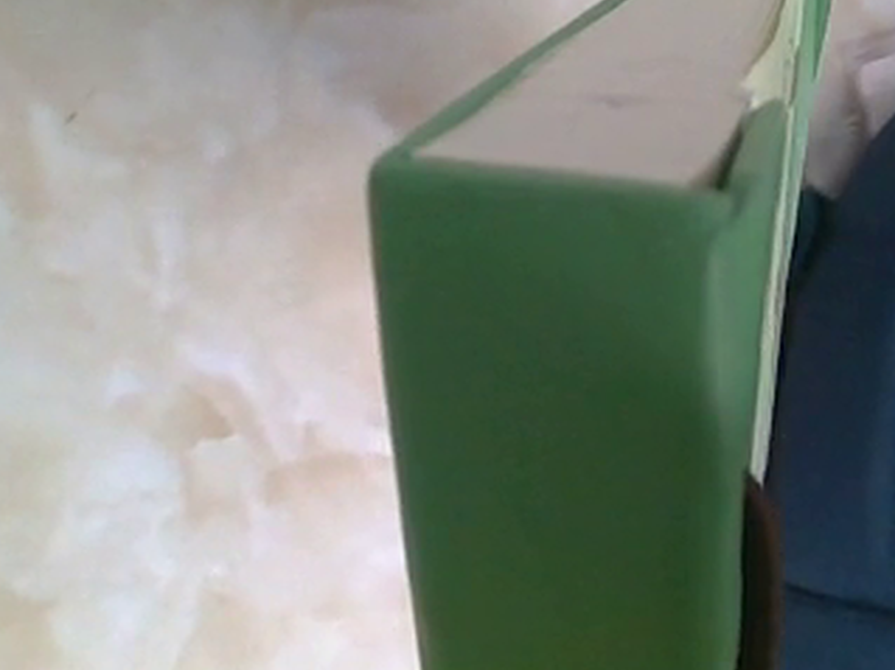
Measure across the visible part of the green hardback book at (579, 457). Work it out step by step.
Physical span ~ 1.7 cm
Opposite edges: (390, 436), (746, 477)
Span in pixels = sqrt((746 - 390)**2 + (477 - 436)**2) = 358 px
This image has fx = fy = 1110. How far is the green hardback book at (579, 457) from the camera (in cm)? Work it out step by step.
Distance = focal length * physical span / span in pixels = 1110 * 1.7 / 358 = 5.3 cm
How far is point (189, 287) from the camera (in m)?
0.223
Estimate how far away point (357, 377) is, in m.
0.246
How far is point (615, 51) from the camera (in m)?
0.067
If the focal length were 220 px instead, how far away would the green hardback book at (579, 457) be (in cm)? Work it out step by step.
Distance = focal length * physical span / span in pixels = 220 * 1.7 / 358 = 1.0 cm
